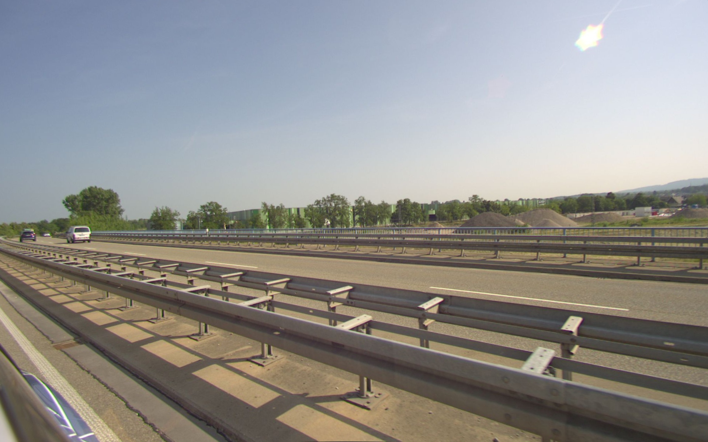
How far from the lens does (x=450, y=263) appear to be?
43.8 feet

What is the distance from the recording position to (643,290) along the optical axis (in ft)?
27.1

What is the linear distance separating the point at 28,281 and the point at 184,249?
1626cm

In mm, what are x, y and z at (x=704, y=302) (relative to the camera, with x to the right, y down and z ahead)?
(6647, 1504, 6875)

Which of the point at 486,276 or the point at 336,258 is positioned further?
the point at 336,258

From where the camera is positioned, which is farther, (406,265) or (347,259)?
(347,259)

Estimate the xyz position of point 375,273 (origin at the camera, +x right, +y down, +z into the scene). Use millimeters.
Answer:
(883, 1687, 11901)

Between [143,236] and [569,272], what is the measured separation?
3696 cm

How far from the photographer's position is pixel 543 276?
1056cm

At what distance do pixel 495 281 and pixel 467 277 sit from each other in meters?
0.94

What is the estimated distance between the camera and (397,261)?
14.9 metres

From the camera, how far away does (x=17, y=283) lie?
10056 mm

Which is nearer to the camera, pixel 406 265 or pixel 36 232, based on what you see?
pixel 406 265

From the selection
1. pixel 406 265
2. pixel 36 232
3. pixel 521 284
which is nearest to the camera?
pixel 521 284

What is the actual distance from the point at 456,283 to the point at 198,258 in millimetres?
14614

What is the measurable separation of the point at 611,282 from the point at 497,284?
283cm

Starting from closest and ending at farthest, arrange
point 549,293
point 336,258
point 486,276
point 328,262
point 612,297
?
point 612,297 → point 549,293 → point 486,276 → point 328,262 → point 336,258

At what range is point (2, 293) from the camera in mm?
9027

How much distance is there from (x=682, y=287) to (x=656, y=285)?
0.47m

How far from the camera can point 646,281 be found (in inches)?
358

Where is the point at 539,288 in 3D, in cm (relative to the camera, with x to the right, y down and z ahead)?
(455, 158, 875)

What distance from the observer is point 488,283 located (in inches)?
373

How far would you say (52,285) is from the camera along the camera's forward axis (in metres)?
9.35
